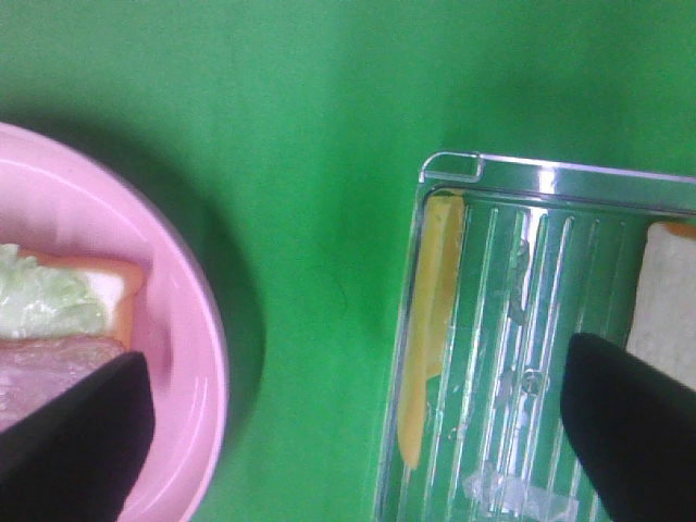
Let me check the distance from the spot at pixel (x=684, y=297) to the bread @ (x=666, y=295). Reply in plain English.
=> Roughly 0.4 inches in a straight line.
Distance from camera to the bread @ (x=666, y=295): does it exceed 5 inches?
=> Yes
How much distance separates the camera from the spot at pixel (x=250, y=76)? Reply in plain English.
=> It's roughly 9.3 inches from the lens.
